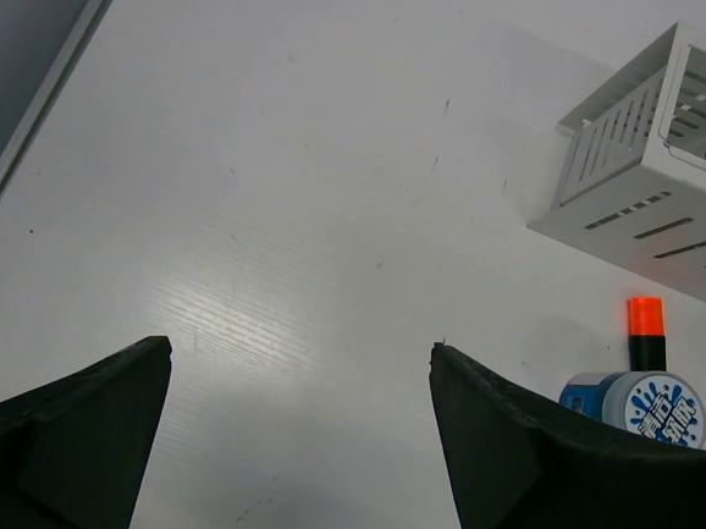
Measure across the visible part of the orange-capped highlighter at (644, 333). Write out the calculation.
Physical size ≈ 2.7 cm
Opposite edges: (630, 334), (665, 333)
Size in pixels = √((665 − 630)² + (334 − 333)²) = 35 px
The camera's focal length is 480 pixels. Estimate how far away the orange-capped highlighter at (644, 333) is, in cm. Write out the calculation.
Depth = focal length × physical size / size in pixels = 480 × 2.7 / 35 = 37.0 cm
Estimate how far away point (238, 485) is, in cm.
34.6
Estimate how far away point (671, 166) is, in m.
0.285
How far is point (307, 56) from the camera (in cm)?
41.1
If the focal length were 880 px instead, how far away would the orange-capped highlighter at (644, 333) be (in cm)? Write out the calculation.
Depth = focal length × physical size / size in pixels = 880 × 2.7 / 35 = 67.9 cm
